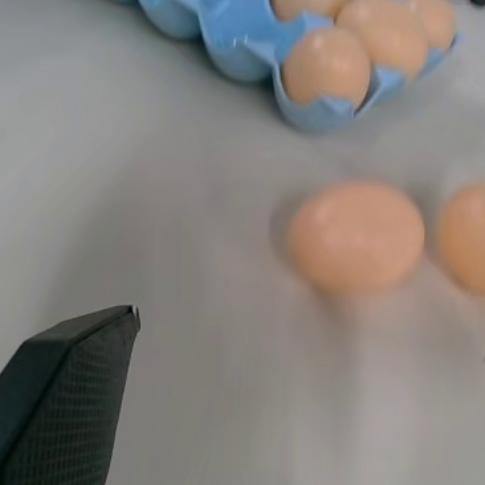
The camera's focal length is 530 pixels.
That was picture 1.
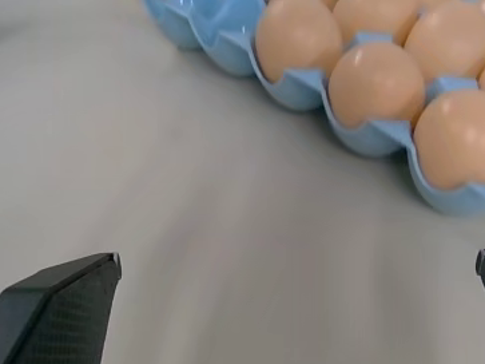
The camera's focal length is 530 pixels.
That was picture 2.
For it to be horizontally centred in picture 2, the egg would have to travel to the left.
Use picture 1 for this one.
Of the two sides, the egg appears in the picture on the right.
